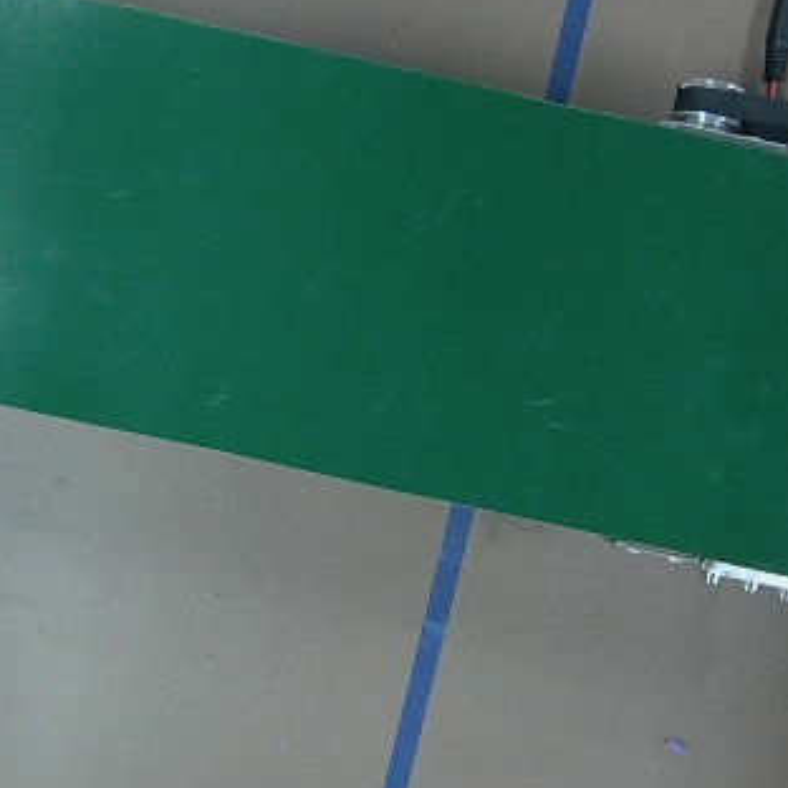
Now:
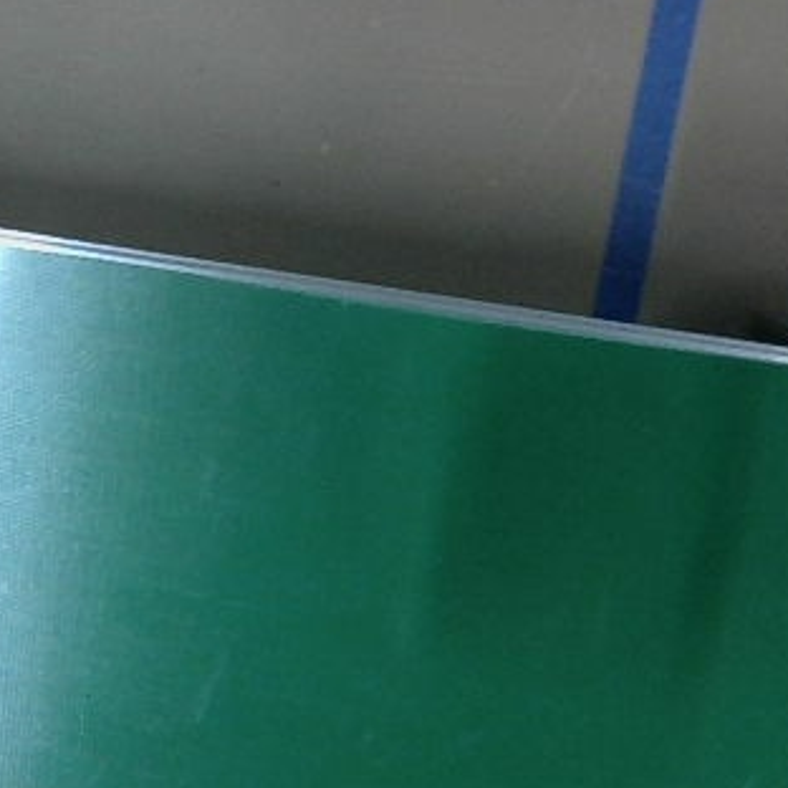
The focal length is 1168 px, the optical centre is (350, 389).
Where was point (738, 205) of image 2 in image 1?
[614, 89]
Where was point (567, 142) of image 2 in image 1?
[526, 49]
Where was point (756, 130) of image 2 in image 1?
[624, 50]
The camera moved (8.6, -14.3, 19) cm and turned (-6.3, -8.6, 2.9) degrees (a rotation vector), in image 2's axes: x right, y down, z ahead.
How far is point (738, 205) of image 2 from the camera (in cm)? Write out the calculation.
In image 1: (614, 89)
Lens distortion: small
Corrected for the turn = (614, 89) rotated by (6.3, 8.6, -2.9) degrees = (800, -90)
Disparity in y = -90 - 205 = -295 px
Pixels from centre = -90 - 389 = -479 px
Depth = (focal length · move down - pixels from centre · move ahead) / disparity = (1168 · (-14.3) - (-479) · 19) / (-295) = (-16702.4 - (-9101)) / (-295) = -7601.4 / (-295) = 25.8 cm
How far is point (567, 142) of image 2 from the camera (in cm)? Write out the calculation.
In image 1: (526, 49)
Lens distortion: small
Corrected for the turn = (526, 49) rotated by (6.3, 8.6, -2.9) degrees = (700, -124)
Disparity in y = -124 - 142 = -266 px
Pixels from centre = -124 - 389 = -513 px
Depth = (focal length · move down - pixels from centre · move ahead) / disparity = (1168 · (-14.3) - (-513) · 19) / (-266) = (-16702.4 - (-9747)) / (-266) = -6955.4 / (-266) = 26.1 cm
